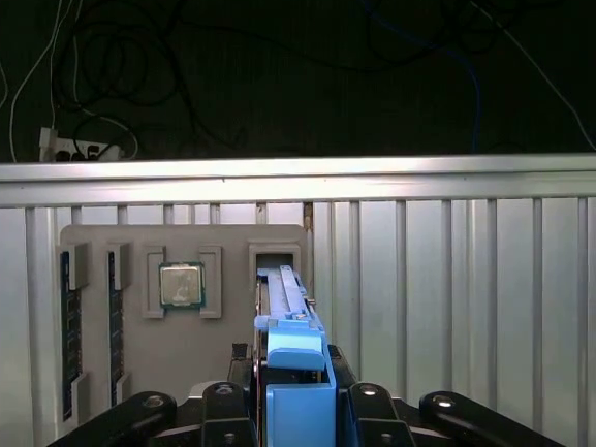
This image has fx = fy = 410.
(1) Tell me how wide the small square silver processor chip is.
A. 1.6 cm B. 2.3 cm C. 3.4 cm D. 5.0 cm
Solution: C.
